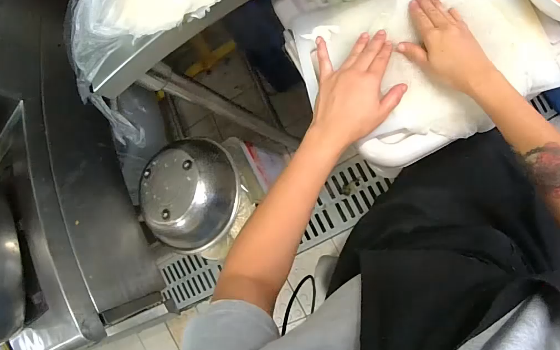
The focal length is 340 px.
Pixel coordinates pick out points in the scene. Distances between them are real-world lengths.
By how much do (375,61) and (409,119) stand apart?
0.288 feet

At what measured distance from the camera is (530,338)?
16.7cm

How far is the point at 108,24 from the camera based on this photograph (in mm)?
344

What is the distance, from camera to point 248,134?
45.01 inches

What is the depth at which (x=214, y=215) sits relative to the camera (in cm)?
66.9

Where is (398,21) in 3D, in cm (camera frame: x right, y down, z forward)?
(15.7, -21.9, 42.5)

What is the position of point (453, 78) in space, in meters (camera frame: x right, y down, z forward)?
(0.203, -0.119, 0.360)

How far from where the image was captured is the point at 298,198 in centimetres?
38.9

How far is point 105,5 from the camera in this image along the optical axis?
32.8 centimetres

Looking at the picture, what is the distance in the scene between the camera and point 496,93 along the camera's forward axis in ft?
1.082

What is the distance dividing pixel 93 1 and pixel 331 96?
318mm

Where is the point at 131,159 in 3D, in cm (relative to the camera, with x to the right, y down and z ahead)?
(-48.3, -5.0, 102.7)

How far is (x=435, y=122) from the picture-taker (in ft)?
1.353

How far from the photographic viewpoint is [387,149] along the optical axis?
440mm

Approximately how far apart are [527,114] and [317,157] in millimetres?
250
